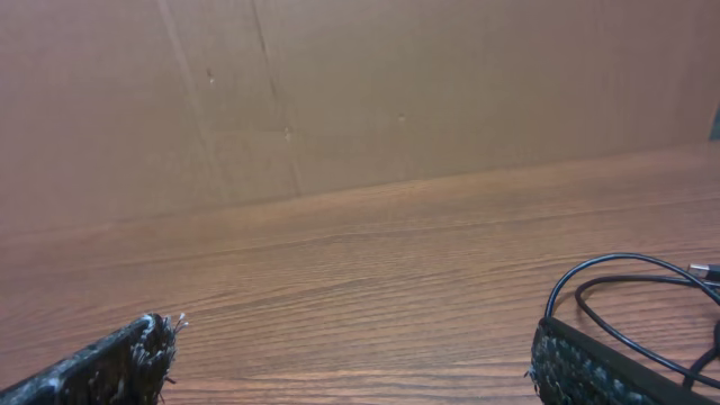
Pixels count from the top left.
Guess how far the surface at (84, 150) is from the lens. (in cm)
65.3 cm or so.
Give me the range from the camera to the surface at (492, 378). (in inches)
Depth: 10.8 in.
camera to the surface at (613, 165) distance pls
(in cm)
Its depth is about 55.0 cm.
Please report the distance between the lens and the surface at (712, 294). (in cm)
Roughly 29.0 cm.
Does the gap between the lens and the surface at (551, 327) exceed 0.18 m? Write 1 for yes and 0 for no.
0
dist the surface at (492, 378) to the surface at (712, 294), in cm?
About 19.2 cm, straight-line.
